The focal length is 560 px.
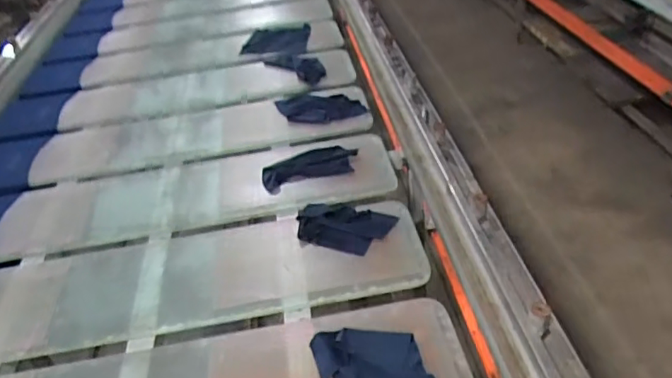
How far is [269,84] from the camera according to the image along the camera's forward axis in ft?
4.436

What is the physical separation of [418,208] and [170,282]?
555 millimetres

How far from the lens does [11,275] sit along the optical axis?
90.4 cm

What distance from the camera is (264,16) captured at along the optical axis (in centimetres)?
158.1

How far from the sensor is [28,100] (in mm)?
1313

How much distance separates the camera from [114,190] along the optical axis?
102.3cm

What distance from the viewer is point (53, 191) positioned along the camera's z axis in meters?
1.055

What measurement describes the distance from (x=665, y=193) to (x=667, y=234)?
197 millimetres

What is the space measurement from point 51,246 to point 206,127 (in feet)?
1.296

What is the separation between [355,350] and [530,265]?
1.207 m

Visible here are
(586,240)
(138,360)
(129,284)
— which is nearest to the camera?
(138,360)

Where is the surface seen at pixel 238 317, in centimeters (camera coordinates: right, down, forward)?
(-14.0, 18.3, 79.9)

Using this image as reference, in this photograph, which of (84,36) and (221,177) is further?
(84,36)

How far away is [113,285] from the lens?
85.6 centimetres

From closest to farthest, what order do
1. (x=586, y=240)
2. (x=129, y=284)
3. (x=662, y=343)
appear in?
(x=129, y=284)
(x=662, y=343)
(x=586, y=240)

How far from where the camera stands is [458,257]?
2.752ft

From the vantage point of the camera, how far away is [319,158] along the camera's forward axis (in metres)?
1.057

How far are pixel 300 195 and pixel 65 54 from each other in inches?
36.97

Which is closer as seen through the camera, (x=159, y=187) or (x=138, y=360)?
(x=138, y=360)

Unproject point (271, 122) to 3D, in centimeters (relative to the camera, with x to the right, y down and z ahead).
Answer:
(-13.5, -13.8, 116.8)

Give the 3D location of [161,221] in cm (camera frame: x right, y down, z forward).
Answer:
(-30.1, 5.6, 96.4)

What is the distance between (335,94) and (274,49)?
26.7 centimetres

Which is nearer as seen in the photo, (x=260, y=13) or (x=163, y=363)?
(x=163, y=363)
